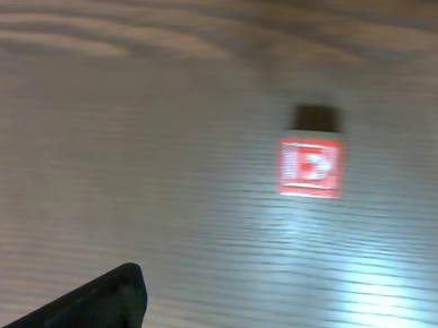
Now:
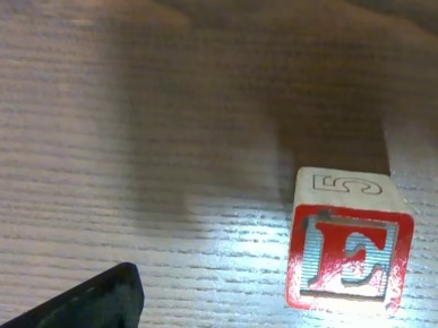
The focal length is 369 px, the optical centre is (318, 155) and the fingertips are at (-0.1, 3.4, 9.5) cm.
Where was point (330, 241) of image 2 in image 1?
[301, 159]
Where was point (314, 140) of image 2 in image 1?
[295, 115]
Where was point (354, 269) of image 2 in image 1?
[315, 173]
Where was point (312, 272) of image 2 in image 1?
[292, 175]
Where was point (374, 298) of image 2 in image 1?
[326, 189]
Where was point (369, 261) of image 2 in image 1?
[322, 169]
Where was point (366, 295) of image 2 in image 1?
[321, 188]
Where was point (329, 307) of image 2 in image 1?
[302, 192]
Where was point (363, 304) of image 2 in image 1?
[320, 192]
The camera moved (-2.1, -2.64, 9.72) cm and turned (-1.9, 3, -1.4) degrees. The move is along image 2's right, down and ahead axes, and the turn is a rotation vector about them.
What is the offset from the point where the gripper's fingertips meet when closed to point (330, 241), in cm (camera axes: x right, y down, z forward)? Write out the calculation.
Match in image 1: (301, 159)
Lens distortion: small
Without the rotation = (301, 159) rotated by (1.9, -3, 1.4) degrees = (282, 146)
Disparity in y = 146 − 241 = -95 px
Pixels from centre = 146 − 155 = -9 px
Depth = (focal length × move down − pixels from centre × move ahead) / disparity = (369 × (-2.64) − (-9) × 9.72) / (-95) = (-974.16 − (-87.48)) / (-95) = -886.68 / (-95) = 9.3 cm
Right of the camera = (x − centre x) × depth / focal length = (330 − 318) × 9.3 / 369 = 0.3 cm
Down from the camera = (y − centre y) × depth / focal length = (241 − 155) × 9.3 / 369 = 2.2 cm
From the fingertips = (right, down, depth) − fingertips = (0.3, 2.2, 9.3) − (-0.1, 3.4, 9.5) = (0.4, -1.2, -0.2) cm
Would the fingertips close on that exact spot? maybe
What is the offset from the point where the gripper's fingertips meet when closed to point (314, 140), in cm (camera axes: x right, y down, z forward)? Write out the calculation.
Match in image 1: (295, 115)
Lens distortion: small
Without the rotation = (295, 115) rotated by (1.9, -3, 1.4) degrees = (277, 102)
Disparity in y = 102 − 140 = -38 px
Pixels from centre = 102 − 155 = -53 px
Depth = (focal length × move down − pixels from centre × move ahead) / disparity = (369 × (-2.64) − (-53) × 9.72) / (-38) = (-974.16 − (-515.16)) / (-38) = -459 / (-38) = 12.1 cm
Right of the camera = (x − centre x) × depth / focal length = (314 − 318) × 12.1 / 369 = -0.1 cm
Down from the camera = (y − centre y) × depth / focal length = (140 − 155) × 12.1 / 369 = -0.5 cm
From the fingertips = (right, down, depth) − fingertips = (-0.1, -0.5, 12.1) − (-0.1, 3.4, 9.5) = (0.0, -3.9, 2.6) cm
Would the fingertips close on that exact spot? no
